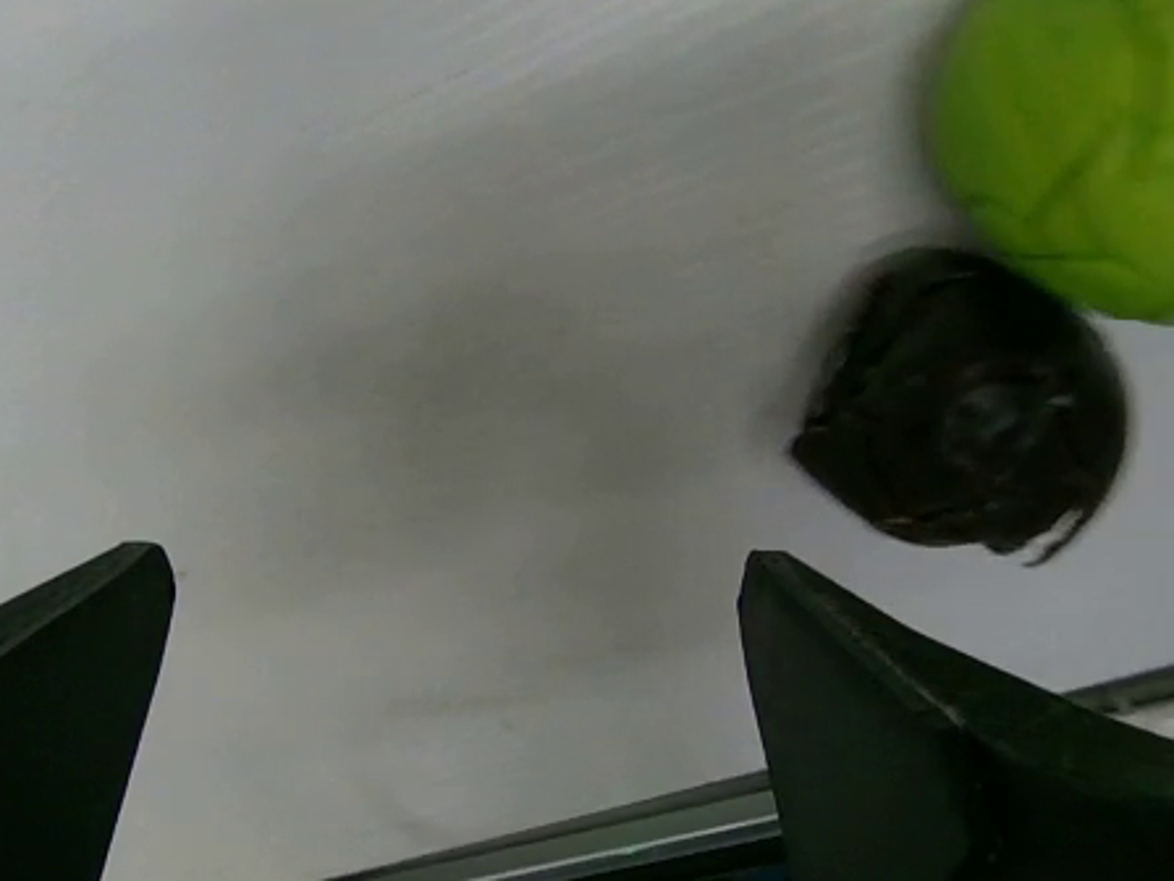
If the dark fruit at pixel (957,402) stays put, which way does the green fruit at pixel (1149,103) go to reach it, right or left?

left

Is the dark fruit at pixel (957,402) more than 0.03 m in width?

yep

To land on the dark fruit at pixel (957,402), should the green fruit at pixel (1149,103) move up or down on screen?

down

